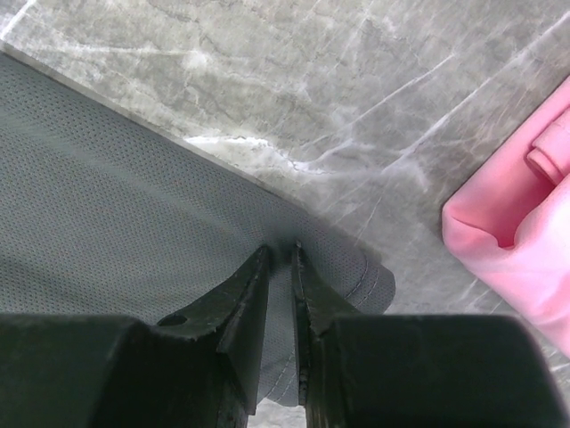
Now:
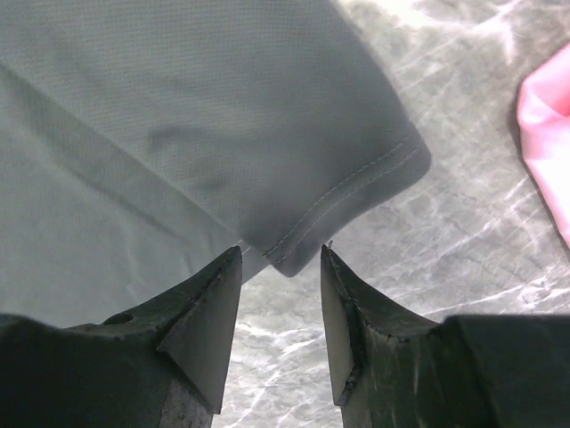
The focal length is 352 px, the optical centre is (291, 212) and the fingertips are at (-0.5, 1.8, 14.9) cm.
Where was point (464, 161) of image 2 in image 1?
[406, 276]
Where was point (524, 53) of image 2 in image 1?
[438, 181]
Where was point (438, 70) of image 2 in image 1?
[356, 209]
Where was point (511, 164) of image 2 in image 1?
[457, 270]
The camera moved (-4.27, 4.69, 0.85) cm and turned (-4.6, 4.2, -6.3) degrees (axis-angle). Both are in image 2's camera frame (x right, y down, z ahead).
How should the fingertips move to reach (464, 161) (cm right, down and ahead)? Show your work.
Match in image 1: (406, 276)
Lens distortion: small
Corrected for the turn = (406, 276) rotated by (4.6, -4.2, 6.3) degrees = (371, 257)
Shift in y = 257 - 161 = 96 px
Pixels from centre = 257 - 212 = 45 px
Depth = (focal length * move down - pixels from centre * move ahead) / shift = (352 * 4.69 - 45 * 0.85) / 96 = (1650.88 - 38.25) / 96 = 1612.63 / 96 = 16.8 cm
Right of the camera = (x - centre x) * depth / focal length = (464 - 291) * 16.8 / 352 = 8.3 cm
Down from the camera = (y - centre y) * depth / focal length = (161 - 212) * 16.8 / 352 = -2.4 cm
Offset = (right, down, depth) - fingertips = (8.3, -2.4, 16.8) - (-0.5, 1.8, 14.9) = (8.8, -4.2, 1.9) cm
Would closing now pinch that exact spot? no
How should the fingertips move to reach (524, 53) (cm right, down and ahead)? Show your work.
Match in image 1: (438, 181)
Lens distortion: small
Corrected for the turn = (438, 181) rotated by (4.6, -4.2, 6.3) degrees = (414, 168)
Shift in y = 168 - 53 = 115 px
Pixels from centre = 168 - 212 = -44 px
Depth = (focal length * move down - pixels from centre * move ahead) / shift = (352 * 4.69 - (-44) * 0.85) / 115 = (1650.88 - (-37.4)) / 115 = 1688.28 / 115 = 14.7 cm
Right of the camera ≈ 9.9 cm
Down from the camera ≈ -6.7 cm
Offset = (right, down, depth) - fingertips = (9.9, -6.7, 14.7) - (-0.5, 1.8, 14.9) = (10.4, -8.5, -0.2) cm
Would closing now pinch that exact spot? no
